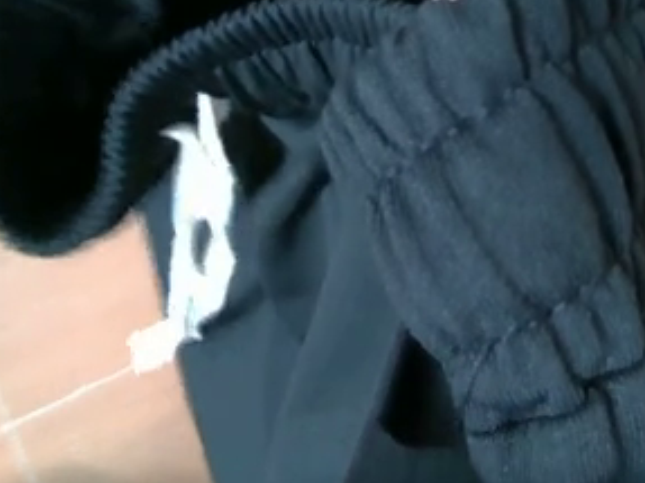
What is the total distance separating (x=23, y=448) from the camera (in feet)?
4.121

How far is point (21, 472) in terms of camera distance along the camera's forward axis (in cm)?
123.3

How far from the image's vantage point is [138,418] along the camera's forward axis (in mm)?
1295

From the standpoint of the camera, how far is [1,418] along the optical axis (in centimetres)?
128.2

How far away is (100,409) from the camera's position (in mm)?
1302

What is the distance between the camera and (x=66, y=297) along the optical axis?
142.3 cm
